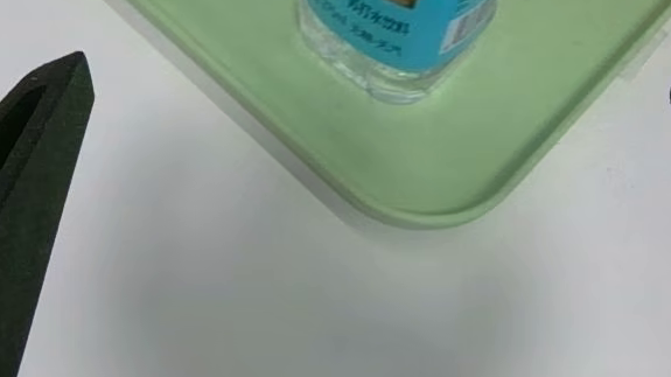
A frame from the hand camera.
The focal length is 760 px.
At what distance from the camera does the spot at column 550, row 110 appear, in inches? ~10.4 in
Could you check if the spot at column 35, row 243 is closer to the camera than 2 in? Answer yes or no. No
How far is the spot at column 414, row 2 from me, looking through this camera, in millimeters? ~203 mm
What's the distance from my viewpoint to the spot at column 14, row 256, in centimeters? ~8.9 cm
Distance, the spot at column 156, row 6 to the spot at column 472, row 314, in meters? ~0.151 m
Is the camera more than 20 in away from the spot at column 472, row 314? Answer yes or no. No
